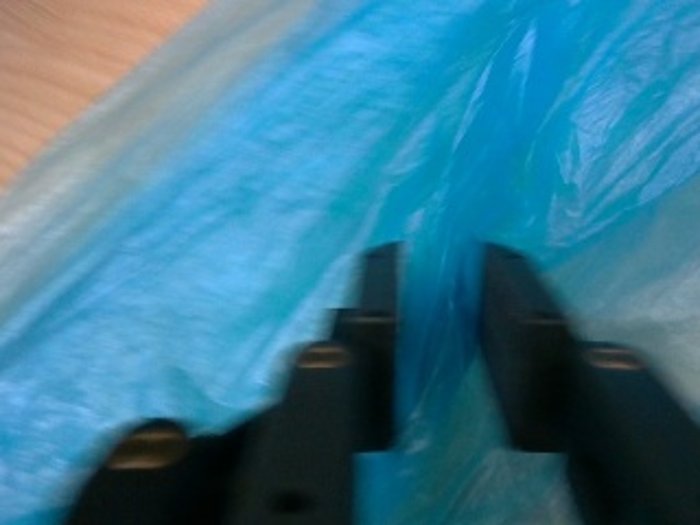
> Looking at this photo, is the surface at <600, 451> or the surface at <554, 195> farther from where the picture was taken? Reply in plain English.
Of the two, the surface at <600, 451> and the surface at <554, 195>, the farther is the surface at <554, 195>.
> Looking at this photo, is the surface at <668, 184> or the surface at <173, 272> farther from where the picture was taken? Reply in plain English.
Of the two, the surface at <668, 184> and the surface at <173, 272>, the farther is the surface at <173, 272>.
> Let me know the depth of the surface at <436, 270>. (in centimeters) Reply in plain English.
Seen from the camera, the surface at <436, 270> lies at a depth of 12.7 cm.
